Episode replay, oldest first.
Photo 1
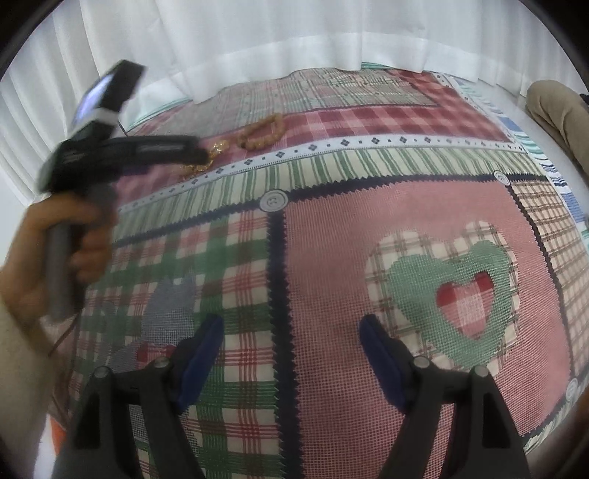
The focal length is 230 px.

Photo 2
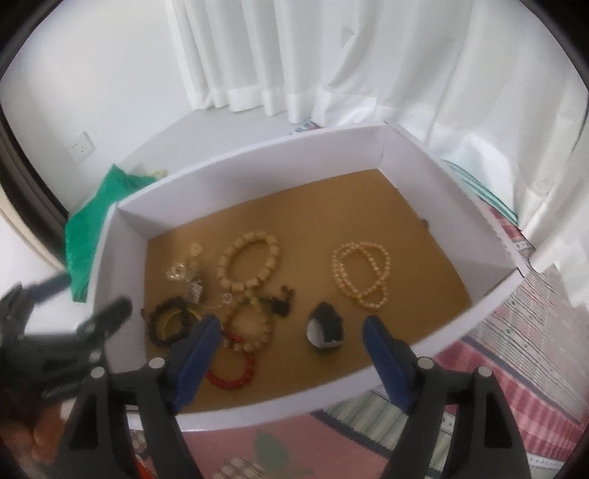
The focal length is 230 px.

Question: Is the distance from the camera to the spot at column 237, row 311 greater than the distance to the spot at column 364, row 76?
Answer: No.

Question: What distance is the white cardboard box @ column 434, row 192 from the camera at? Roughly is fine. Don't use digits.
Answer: Two hundred fifty-five millimetres.

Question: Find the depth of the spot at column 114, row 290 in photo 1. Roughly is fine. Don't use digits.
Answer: One hundred seventy-three millimetres.

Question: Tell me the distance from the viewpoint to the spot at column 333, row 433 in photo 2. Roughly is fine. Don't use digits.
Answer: One hundred seventy-nine millimetres.

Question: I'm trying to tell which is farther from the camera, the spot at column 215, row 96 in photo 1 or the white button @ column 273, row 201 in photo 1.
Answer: The spot at column 215, row 96 in photo 1.

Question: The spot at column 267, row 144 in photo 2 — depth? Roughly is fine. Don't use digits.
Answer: Two hundred eighty-seven millimetres.

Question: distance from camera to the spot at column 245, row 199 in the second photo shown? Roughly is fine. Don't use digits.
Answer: Three hundred fifty-five millimetres.

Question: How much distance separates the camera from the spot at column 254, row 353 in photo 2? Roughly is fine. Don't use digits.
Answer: Two hundred thirty-six millimetres.

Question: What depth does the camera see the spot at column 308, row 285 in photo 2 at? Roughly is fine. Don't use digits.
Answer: Two hundred seventy-three millimetres.

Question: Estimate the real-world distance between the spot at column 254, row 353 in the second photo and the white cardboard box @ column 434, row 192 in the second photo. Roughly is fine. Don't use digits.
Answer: Three hundred ten millimetres.

